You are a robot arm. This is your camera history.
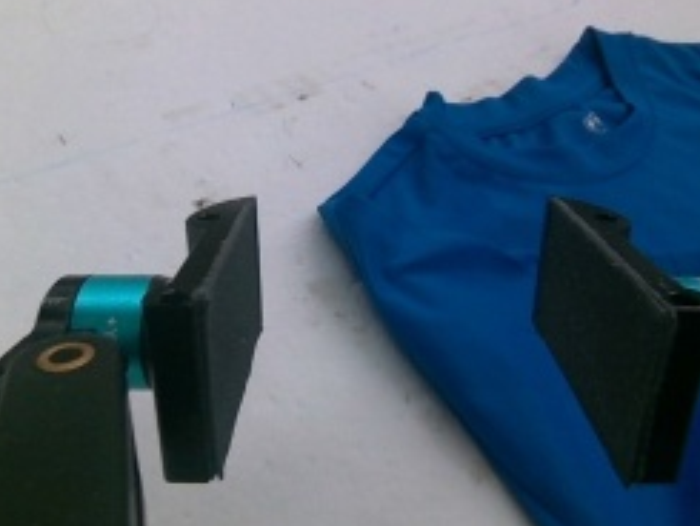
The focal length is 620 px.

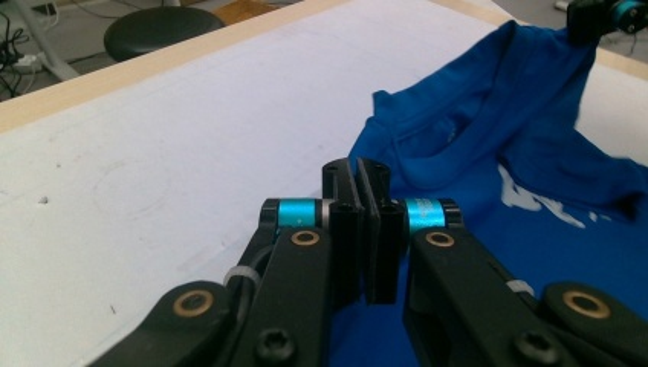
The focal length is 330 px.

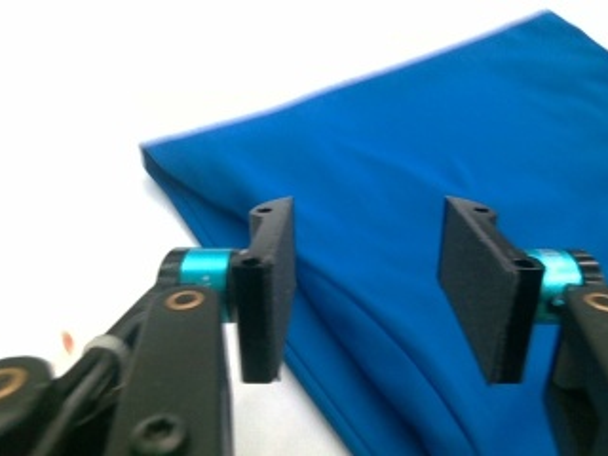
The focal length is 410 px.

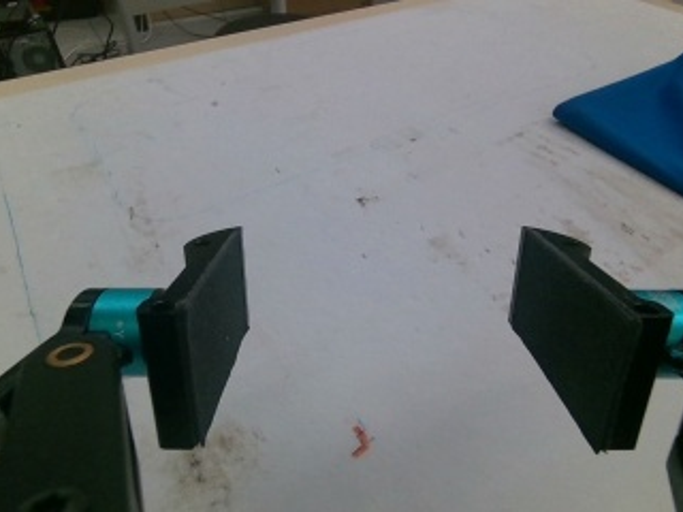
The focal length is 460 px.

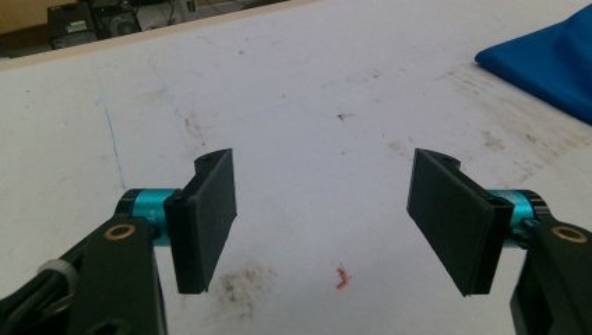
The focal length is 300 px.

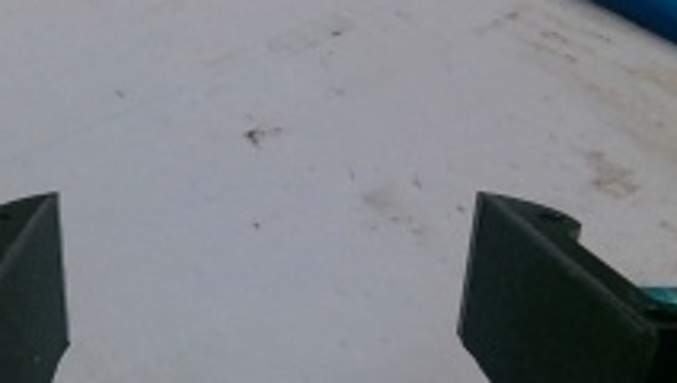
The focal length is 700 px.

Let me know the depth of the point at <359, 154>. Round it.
~24 centimetres
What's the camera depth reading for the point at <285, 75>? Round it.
~28 centimetres
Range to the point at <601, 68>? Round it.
~29 centimetres
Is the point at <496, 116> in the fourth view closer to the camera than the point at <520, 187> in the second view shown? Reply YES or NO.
NO
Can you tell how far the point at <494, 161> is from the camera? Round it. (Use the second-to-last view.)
~22 centimetres
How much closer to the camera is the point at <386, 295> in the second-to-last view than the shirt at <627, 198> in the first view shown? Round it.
9 centimetres
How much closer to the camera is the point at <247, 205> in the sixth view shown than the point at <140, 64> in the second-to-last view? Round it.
10 centimetres
